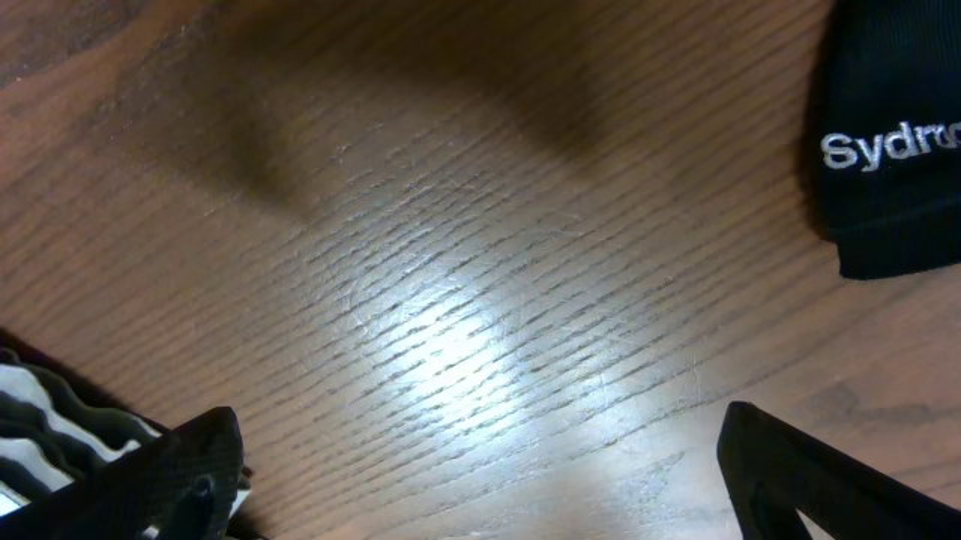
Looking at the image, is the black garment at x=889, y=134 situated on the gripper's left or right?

Right, judging by the image.

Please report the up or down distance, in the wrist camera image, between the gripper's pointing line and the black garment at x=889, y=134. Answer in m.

Shift 0.052 m up to line up.

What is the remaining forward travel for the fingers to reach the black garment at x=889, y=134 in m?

0.051 m in the pointing direction.

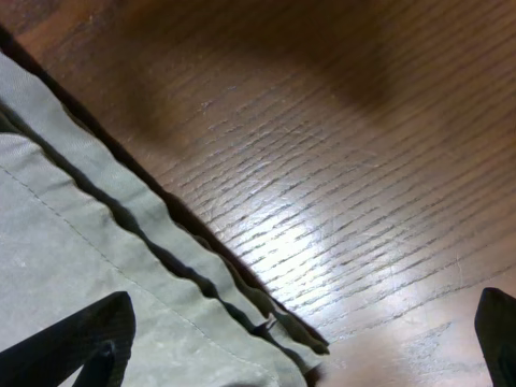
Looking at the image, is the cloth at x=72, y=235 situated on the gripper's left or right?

Left, judging by the image.

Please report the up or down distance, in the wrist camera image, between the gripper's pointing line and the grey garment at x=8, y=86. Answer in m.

Shift 0.055 m up to line up.

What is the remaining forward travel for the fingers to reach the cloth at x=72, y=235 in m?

0.051 m in the pointing direction.

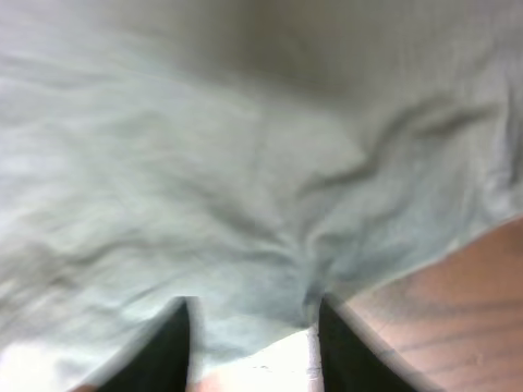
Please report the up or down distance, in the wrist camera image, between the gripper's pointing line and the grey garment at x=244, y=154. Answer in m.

Shift 0.010 m up to line up.

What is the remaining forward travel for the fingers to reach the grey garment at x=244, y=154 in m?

0.116 m in the pointing direction.

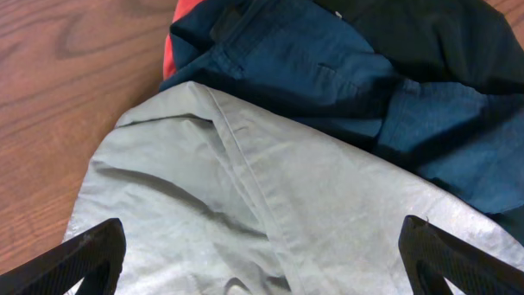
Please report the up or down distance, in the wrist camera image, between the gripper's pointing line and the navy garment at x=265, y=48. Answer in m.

Shift 0.038 m up to line up.

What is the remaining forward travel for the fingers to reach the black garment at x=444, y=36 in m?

0.268 m in the pointing direction.

